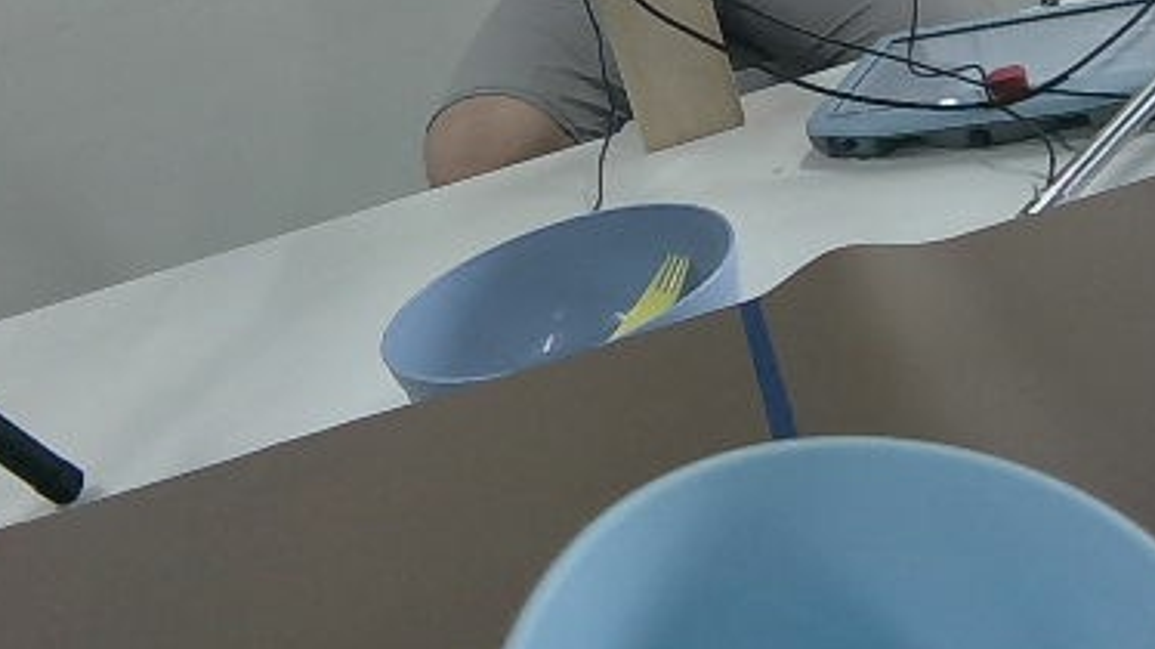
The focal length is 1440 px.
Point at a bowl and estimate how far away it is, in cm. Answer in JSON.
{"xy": [538, 298], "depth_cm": 84.0}
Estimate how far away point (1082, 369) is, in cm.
53.2
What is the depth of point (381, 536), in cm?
56.1
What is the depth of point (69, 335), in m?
1.237
